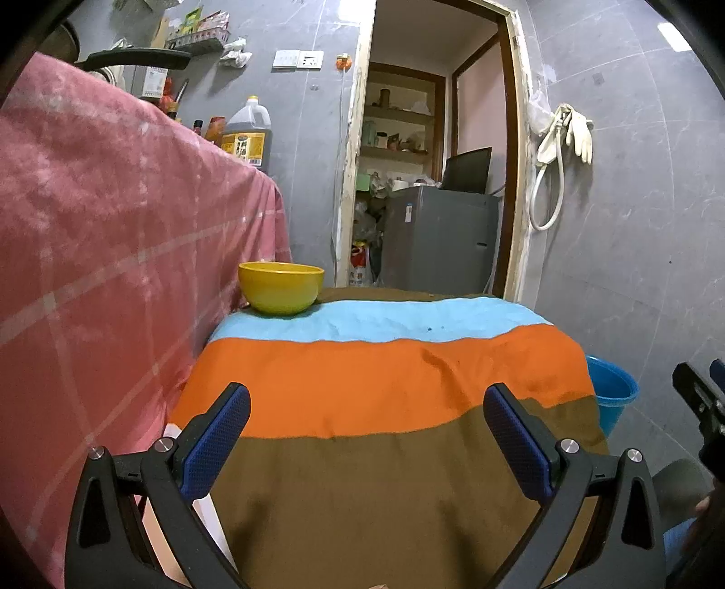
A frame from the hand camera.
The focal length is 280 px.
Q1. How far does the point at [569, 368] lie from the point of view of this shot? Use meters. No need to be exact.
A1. 0.28 m

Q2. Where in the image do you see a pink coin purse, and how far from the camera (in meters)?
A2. I can't spot any pink coin purse.

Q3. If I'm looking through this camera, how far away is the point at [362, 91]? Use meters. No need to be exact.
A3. 0.74 m

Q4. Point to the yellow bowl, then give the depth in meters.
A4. [281, 289], 0.37 m

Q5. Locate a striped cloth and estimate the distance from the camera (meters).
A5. [385, 376], 0.26 m

